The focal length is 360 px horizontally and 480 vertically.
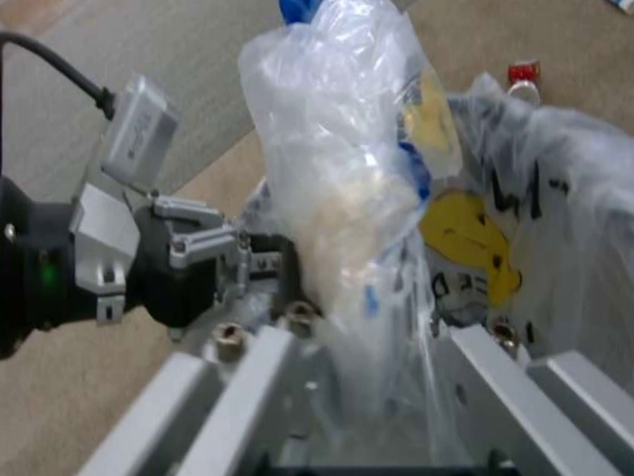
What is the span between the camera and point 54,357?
2.459 feet

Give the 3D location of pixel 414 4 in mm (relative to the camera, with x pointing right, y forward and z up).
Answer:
(263, 956, 476)

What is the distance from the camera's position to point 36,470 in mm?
624

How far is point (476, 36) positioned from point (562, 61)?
18.8 centimetres

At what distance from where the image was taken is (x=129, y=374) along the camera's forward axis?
0.662 m

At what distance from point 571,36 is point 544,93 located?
13.3cm

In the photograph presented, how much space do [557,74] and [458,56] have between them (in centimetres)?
20.0

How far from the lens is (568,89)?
639 mm

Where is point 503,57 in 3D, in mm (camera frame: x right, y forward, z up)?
(388, 738, 283)

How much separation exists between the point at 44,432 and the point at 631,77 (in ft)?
3.810

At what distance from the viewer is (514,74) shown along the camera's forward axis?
647 millimetres

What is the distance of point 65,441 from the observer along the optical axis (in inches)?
25.17

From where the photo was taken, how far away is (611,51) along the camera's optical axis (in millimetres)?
644

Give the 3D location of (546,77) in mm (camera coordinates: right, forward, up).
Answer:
(433, 670, 229)

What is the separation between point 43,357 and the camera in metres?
0.757

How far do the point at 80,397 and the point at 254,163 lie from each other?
50.3 centimetres

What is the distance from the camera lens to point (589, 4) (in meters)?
0.717

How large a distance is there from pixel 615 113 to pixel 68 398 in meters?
1.059
